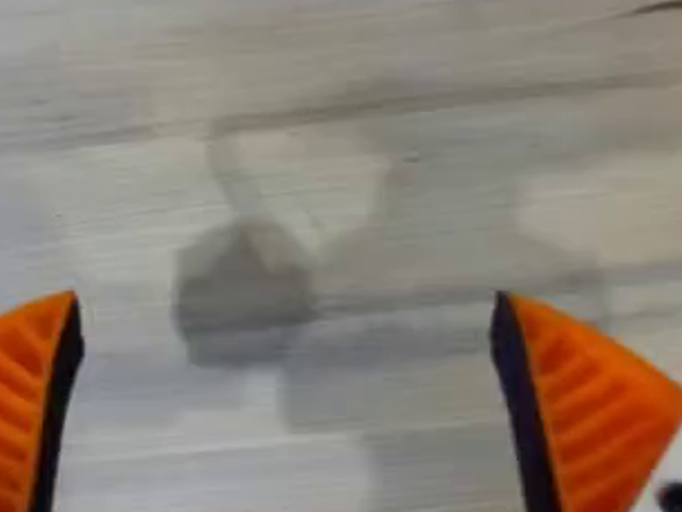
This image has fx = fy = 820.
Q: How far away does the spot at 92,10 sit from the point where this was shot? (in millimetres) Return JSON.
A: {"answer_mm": 357}
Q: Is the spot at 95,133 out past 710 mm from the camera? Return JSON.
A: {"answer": false}
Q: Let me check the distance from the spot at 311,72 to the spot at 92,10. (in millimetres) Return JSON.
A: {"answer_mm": 100}
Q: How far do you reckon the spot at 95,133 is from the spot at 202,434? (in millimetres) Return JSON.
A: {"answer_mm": 147}
